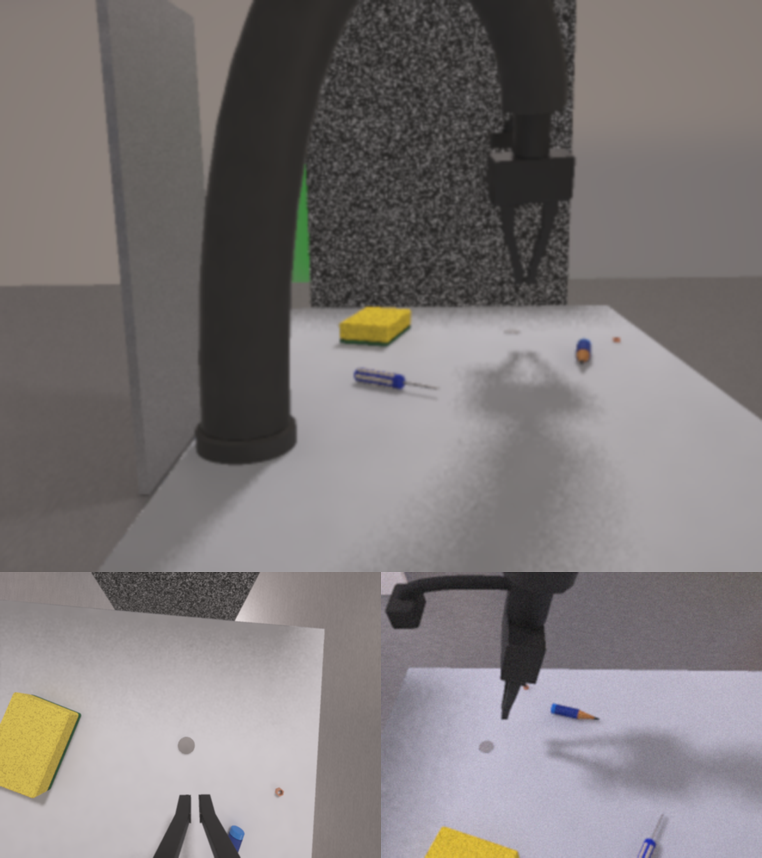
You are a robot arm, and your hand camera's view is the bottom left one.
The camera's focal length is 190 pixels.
The camera depth at pixel 4,821 is 24.7 centimeters.
In this image, the depth of the sponge at 34,743 is roughly 22.2 centimeters.
The camera is separated from the nut at 280,793 by 25.7 centimeters.
Measured from the camera, the farther of pixel 224,720 and pixel 279,605 is pixel 279,605.
Going straight from the nut at 280,793 to the sponge at 34,743 covers 32.1 centimeters.
Measured from the camera, the coin at 186,745 is 25.4 centimeters away.
Pixel 145,808 is at a depth of 25.3 centimeters.
For pixel 323,804 versus pixel 187,844, closer to the camera is pixel 187,844.
